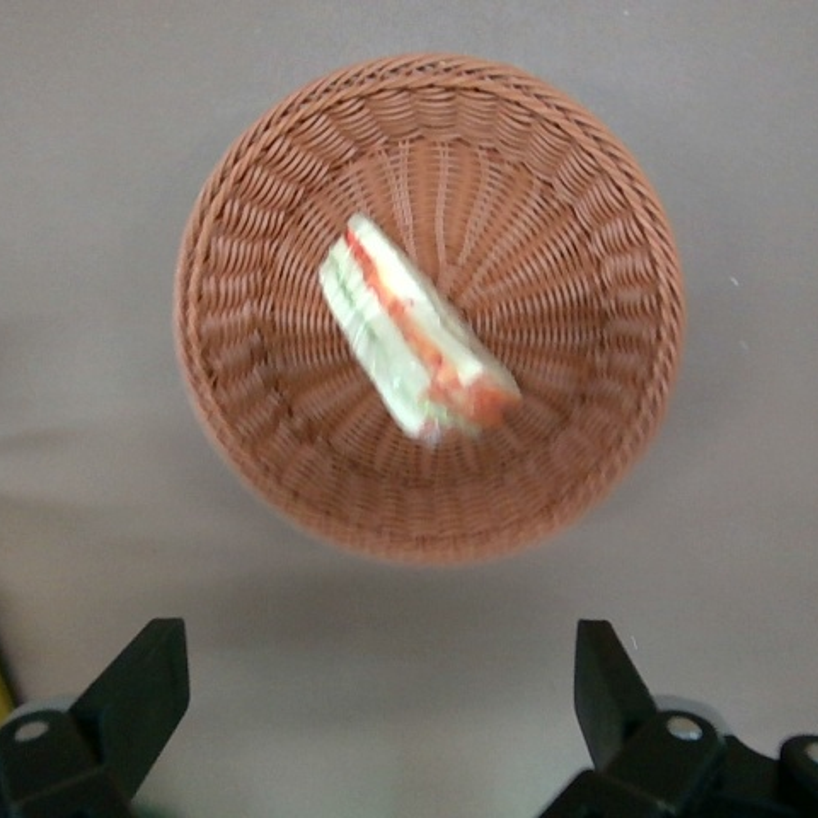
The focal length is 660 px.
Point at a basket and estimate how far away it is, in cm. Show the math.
Position in the image: (568, 256)
Edges: (429, 55), (429, 563)
Apparent size = 563 − 55 = 508 px
Real size ≈ 29.0 cm
Depth = focal length × real size ÷ apparent size = 660 × 29.0 ÷ 508 = 37.7 cm
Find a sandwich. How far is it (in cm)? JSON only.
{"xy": [416, 350], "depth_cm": 32.4}
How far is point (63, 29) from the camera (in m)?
0.39
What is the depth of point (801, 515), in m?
0.47
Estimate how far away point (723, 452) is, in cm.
45.5
